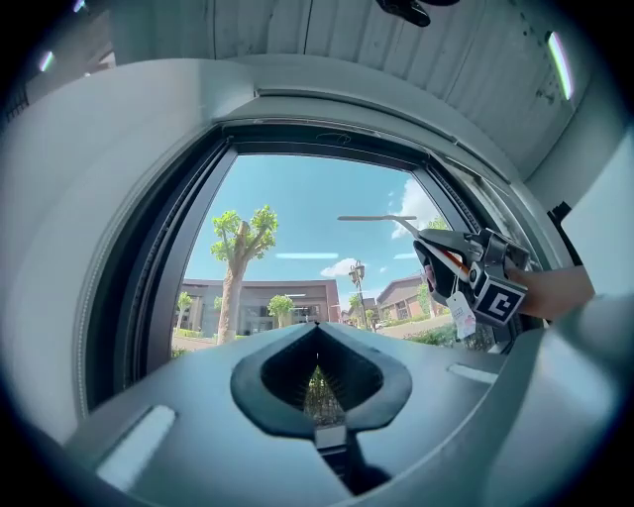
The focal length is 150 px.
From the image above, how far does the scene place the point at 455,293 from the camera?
151 mm

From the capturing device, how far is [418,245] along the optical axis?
0.224 metres

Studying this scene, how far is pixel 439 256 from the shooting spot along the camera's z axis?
0.193 meters

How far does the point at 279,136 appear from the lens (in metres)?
0.396

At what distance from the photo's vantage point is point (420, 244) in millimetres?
221

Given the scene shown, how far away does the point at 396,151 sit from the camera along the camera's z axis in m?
0.461

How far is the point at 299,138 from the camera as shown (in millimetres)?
406

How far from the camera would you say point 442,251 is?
19.2cm

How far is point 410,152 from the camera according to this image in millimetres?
470
